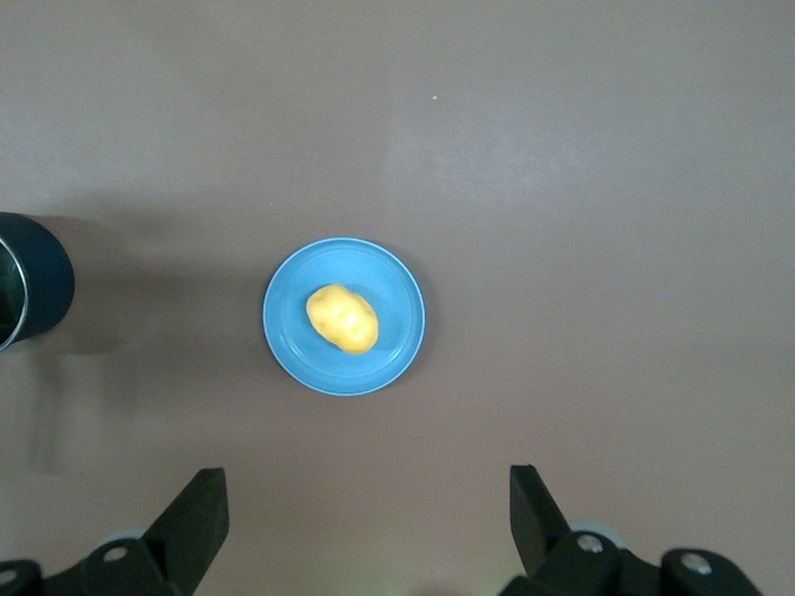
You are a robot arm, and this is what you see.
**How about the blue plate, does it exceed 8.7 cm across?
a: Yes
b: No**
a: Yes

